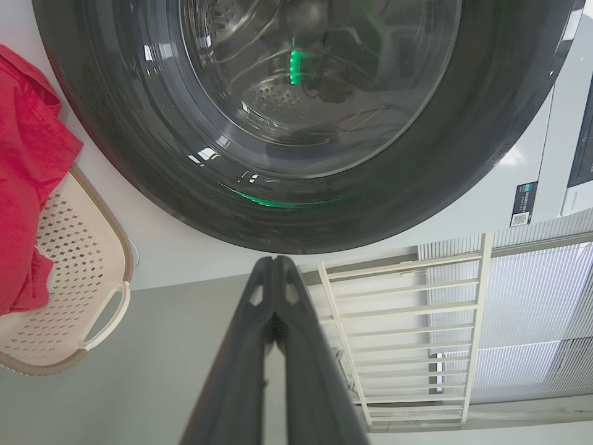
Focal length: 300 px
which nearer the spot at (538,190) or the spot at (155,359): spot at (538,190)
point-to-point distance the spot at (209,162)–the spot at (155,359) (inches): 20.4
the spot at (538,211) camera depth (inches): 15.6
